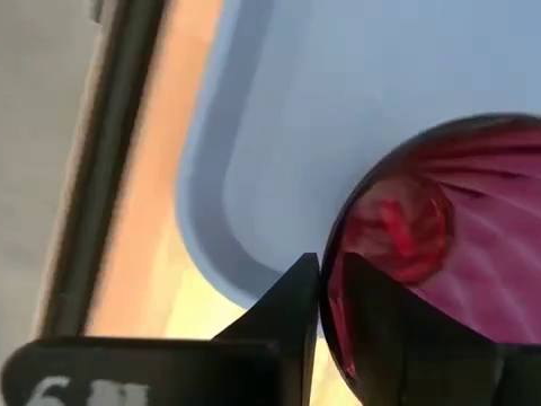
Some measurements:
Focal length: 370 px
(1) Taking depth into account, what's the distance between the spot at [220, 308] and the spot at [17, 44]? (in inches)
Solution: I get 49.9 in.
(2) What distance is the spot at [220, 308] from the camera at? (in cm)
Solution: Depth: 22.6 cm.
